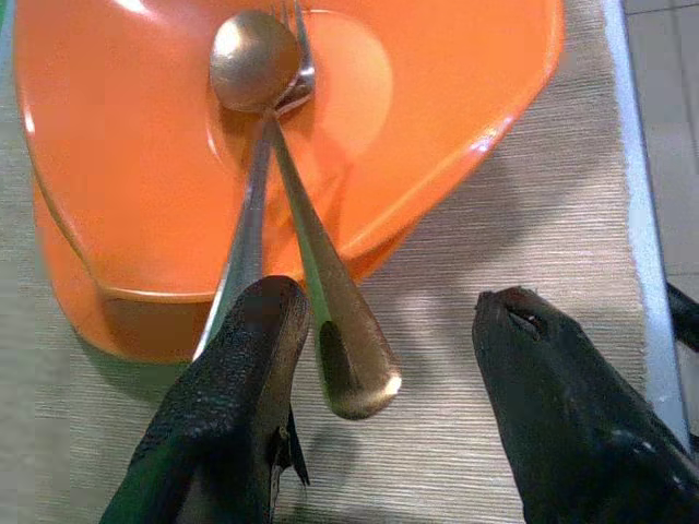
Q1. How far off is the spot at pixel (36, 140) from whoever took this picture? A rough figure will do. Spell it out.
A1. sixteen centimetres

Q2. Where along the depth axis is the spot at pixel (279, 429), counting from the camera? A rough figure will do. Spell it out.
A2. eight centimetres

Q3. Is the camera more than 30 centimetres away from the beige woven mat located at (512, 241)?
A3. no

